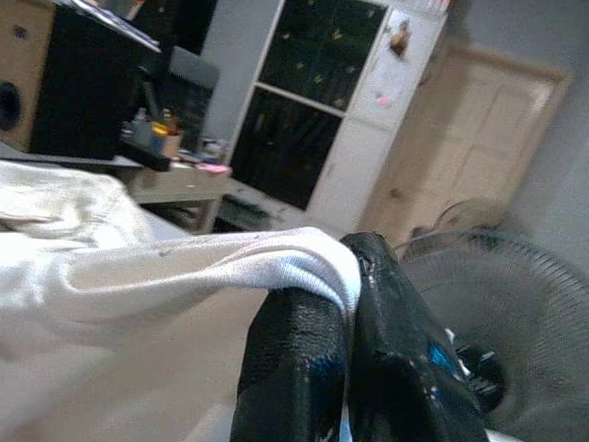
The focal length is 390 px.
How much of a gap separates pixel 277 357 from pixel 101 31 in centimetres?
115.2

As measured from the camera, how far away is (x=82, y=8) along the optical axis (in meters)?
0.943

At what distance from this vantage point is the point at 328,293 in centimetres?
6.8

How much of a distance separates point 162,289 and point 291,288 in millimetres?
33

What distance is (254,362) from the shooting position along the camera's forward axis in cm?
6.3

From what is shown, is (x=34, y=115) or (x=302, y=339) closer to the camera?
(x=302, y=339)

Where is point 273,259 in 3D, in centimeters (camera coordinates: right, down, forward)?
(-0.4, 0.7, 7.1)

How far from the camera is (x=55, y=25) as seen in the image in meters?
0.896

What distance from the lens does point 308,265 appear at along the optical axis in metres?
0.070

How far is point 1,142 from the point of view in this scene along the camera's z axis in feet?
3.164

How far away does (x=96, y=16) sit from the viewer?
96.1 centimetres

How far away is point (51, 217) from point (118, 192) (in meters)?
0.075

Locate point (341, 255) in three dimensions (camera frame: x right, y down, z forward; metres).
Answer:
(0.009, 0.006, 0.073)

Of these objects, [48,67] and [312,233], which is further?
[48,67]

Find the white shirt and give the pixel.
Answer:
[136,276]

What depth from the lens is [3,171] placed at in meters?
0.574

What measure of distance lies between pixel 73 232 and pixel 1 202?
0.408 feet

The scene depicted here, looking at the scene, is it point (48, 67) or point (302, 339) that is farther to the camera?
point (48, 67)
